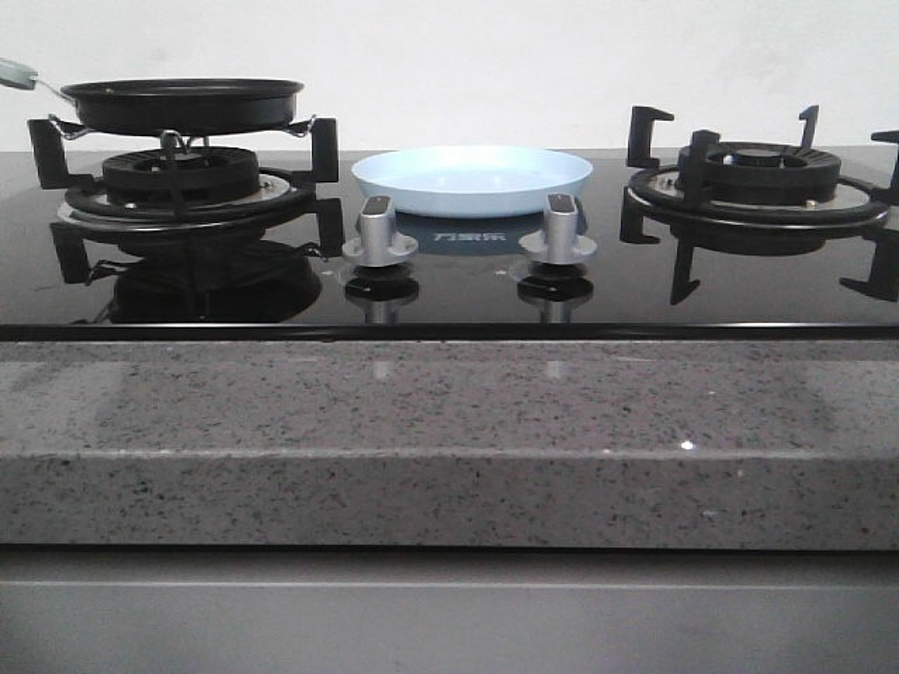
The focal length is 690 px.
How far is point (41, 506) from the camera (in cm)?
24.3
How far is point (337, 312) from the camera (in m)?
0.871
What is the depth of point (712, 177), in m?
0.483
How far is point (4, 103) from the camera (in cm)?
78.3
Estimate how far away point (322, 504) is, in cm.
24.1
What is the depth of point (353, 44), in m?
0.748
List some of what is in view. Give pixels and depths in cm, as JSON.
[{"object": "black glass gas cooktop", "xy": [468, 280], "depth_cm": 84.9}]
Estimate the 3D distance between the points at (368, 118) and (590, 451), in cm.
62.8
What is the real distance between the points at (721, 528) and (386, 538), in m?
0.118
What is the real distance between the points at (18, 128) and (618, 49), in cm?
68.3
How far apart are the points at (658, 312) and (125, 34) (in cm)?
68.7
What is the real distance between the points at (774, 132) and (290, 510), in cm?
73.3
